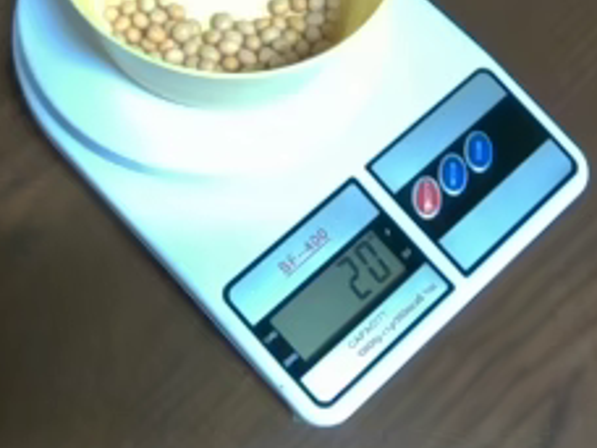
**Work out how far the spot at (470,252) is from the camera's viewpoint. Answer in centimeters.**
The camera is 31.9 cm from the spot at (470,252).

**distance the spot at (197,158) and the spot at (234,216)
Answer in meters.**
Estimated: 0.025 m.

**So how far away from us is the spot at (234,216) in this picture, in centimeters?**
The camera is 30.6 cm from the spot at (234,216).

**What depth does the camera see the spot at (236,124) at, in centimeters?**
Approximately 29.9 cm.

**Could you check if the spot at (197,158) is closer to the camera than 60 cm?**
yes

